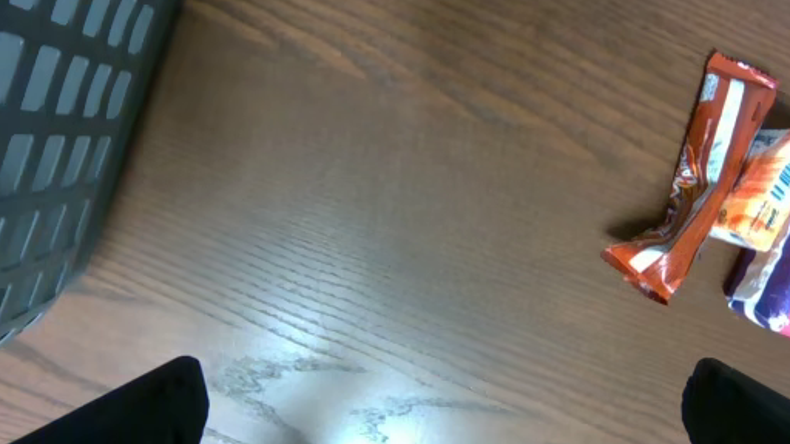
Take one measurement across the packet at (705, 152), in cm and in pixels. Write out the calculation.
True span ≈ 16.9 cm
Opposite edges: (633, 284), (752, 68)
Apparent span = √((752 − 633)² + (284 − 68)²) = 247 px
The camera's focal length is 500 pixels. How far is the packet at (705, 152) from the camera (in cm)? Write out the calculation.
Distance = focal length × true span / apparent span = 500 × 16.9 / 247 = 34.2 cm
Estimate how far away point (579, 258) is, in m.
0.348
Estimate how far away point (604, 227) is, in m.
0.347
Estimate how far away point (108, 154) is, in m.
0.297
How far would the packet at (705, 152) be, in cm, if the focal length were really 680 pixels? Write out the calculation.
Distance = focal length × true span / apparent span = 680 × 16.9 / 247 = 46.5 cm
